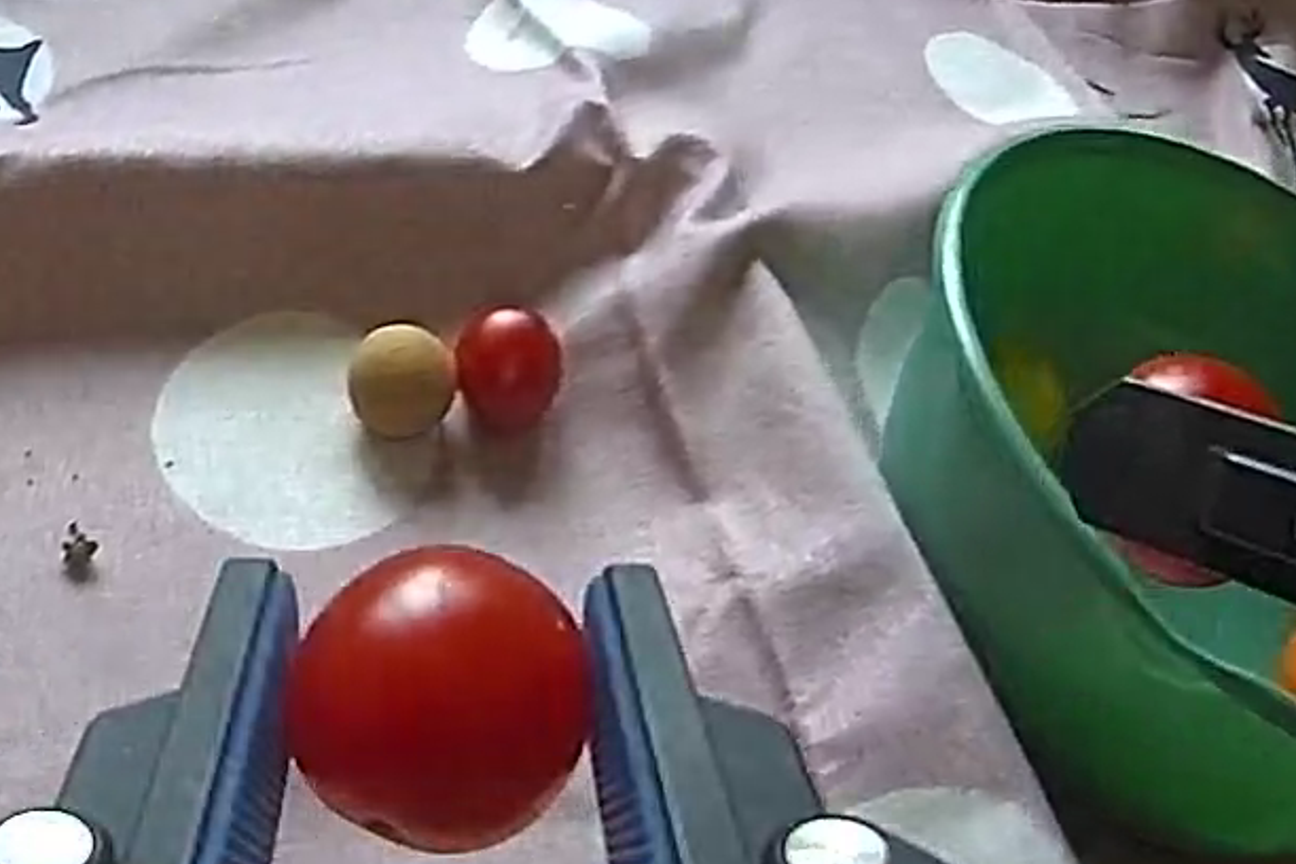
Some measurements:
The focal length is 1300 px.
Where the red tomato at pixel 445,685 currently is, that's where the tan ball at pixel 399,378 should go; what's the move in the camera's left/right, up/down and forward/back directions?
0.5 in right, 0.4 in down, 7.6 in back
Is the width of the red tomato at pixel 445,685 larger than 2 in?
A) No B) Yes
A
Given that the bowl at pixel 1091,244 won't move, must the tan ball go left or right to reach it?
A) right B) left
A
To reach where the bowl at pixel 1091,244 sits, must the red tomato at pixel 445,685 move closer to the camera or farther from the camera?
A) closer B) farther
B
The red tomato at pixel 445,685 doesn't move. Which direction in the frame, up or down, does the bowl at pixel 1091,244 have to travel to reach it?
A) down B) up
A
